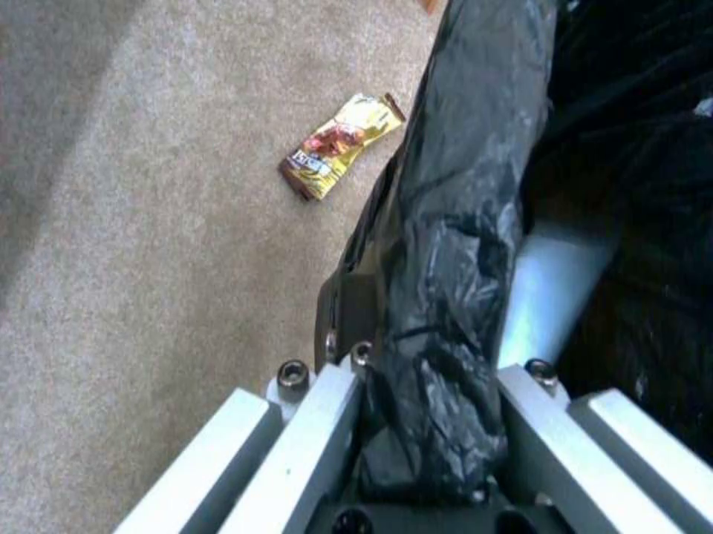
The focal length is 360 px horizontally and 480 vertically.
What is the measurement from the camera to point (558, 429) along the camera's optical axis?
72 millimetres

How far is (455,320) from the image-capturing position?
72mm

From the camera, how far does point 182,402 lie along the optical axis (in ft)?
1.304

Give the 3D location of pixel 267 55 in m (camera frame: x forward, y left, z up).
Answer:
(0.546, 0.130, 0.238)

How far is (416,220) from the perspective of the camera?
0.077 metres

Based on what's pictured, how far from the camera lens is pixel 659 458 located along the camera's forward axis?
67mm

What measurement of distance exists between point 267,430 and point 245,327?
0.380 m

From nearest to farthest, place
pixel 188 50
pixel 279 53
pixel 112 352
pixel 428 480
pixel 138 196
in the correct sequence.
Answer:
pixel 428 480
pixel 112 352
pixel 138 196
pixel 188 50
pixel 279 53

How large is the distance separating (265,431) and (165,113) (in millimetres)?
480

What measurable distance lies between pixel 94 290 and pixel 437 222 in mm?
437

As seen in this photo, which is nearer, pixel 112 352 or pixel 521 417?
pixel 521 417

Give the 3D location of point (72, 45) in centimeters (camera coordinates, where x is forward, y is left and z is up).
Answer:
(44.3, 34.6, 20.2)

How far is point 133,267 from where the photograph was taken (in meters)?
0.411

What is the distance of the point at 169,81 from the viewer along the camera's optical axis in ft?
1.569

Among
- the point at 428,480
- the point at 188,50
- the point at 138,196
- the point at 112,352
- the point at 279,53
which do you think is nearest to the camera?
the point at 428,480

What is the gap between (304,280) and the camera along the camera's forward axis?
0.485m

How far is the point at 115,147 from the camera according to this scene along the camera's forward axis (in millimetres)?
434

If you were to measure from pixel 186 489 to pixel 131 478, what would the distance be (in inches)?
15.08

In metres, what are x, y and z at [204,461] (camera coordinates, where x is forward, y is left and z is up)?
(0.069, 0.028, -0.028)

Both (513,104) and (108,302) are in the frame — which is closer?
(513,104)

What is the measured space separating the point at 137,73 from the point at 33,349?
0.273 metres

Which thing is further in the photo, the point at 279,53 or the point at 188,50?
the point at 279,53
